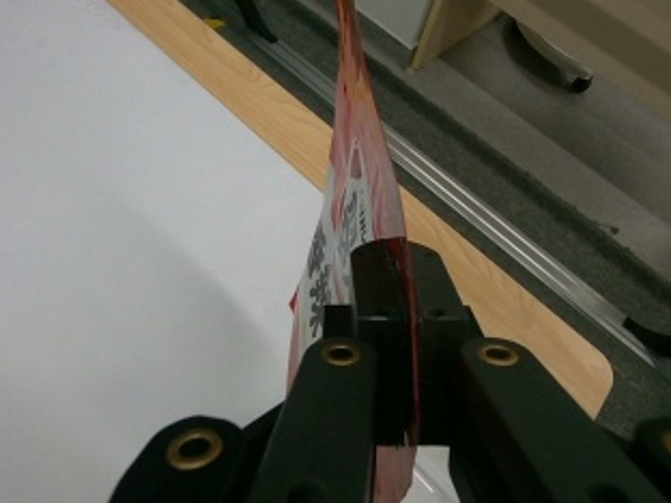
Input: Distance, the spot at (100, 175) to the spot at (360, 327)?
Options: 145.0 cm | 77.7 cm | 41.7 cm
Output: 41.7 cm
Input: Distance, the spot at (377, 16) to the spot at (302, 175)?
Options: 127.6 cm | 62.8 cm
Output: 127.6 cm
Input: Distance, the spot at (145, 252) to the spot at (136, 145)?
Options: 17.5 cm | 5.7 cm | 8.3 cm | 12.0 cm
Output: 12.0 cm
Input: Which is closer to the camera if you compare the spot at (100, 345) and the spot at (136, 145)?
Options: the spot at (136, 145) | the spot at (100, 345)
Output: the spot at (100, 345)
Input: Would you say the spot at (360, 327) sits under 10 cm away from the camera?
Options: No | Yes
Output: Yes
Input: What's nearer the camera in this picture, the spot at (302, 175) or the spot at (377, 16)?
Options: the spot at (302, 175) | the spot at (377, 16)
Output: the spot at (302, 175)
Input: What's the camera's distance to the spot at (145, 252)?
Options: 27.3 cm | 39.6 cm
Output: 39.6 cm
